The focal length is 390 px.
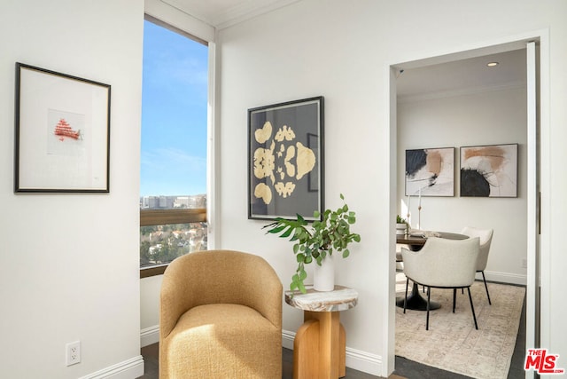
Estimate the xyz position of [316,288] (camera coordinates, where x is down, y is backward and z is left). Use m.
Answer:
(0.65, -2.58, -0.22)

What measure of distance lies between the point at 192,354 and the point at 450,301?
333 cm

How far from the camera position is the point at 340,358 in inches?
102

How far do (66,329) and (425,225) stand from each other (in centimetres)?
498

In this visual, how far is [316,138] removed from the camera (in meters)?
2.95

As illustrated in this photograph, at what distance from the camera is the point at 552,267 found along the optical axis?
6.87 feet

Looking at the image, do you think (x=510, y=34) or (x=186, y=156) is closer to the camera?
(x=510, y=34)

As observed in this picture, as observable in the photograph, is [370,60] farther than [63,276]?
Yes

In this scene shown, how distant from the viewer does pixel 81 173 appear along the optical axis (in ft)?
7.77

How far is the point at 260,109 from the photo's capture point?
3275 mm

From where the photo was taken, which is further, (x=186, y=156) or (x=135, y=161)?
(x=186, y=156)

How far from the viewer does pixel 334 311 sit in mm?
2324

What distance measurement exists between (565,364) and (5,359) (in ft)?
9.63

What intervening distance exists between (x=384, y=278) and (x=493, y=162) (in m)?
3.60

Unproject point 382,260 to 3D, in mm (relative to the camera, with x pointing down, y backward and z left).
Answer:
(478, -2637, -666)

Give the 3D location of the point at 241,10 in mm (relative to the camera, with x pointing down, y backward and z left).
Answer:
(-1524, -3328, 358)

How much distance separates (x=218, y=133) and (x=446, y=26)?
2062 millimetres

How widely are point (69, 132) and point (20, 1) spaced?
2.38 feet

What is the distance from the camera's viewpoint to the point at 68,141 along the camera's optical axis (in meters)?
2.30

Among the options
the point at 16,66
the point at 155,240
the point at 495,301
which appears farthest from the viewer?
the point at 495,301

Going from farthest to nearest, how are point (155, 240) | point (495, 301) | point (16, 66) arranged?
point (495, 301)
point (155, 240)
point (16, 66)

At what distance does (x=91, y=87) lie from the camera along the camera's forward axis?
2.41 metres

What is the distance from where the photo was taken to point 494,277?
5387 mm
